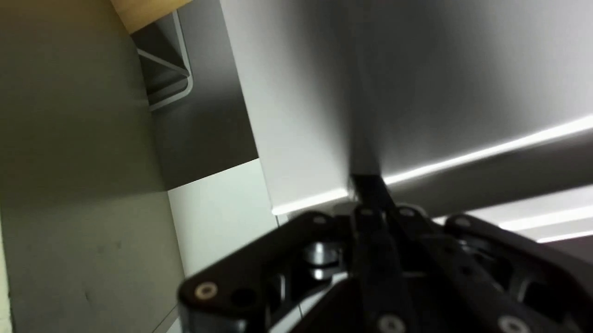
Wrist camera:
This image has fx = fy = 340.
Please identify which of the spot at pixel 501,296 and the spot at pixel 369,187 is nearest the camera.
the spot at pixel 501,296
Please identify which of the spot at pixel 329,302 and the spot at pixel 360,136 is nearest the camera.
the spot at pixel 329,302
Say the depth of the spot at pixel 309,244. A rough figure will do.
11 cm
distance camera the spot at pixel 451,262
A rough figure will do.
9 cm
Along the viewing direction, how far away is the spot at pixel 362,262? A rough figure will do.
9 cm
